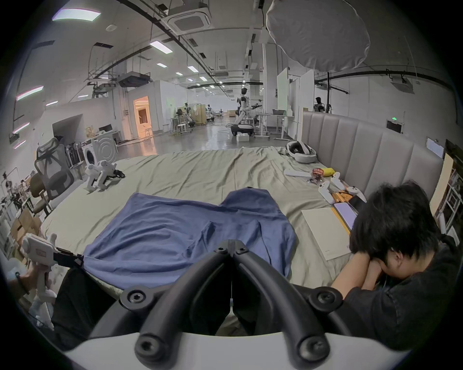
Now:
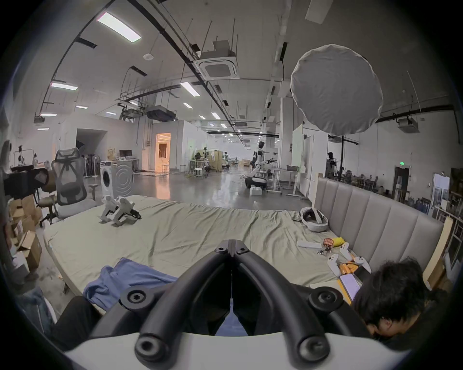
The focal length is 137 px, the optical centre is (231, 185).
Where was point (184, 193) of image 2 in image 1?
[170, 151]
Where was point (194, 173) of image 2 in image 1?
[178, 130]
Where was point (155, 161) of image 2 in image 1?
[137, 128]
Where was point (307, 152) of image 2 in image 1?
[293, 96]
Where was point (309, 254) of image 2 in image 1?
[297, 182]
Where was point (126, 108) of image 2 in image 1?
[97, 84]
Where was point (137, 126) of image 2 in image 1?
[111, 98]
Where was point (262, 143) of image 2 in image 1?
[245, 89]
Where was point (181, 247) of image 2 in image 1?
[164, 188]
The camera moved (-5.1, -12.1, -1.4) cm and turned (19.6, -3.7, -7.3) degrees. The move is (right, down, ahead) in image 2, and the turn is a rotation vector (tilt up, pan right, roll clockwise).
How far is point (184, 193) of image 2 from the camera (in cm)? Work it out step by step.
In image 1: (170, 151)
Lens distortion: too large to triangulate
Depth by eye ≈ 352.6 cm
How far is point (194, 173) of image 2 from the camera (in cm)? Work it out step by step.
In image 1: (178, 130)
Lens distortion: too large to triangulate
Depth by eye ≈ 618.7 cm
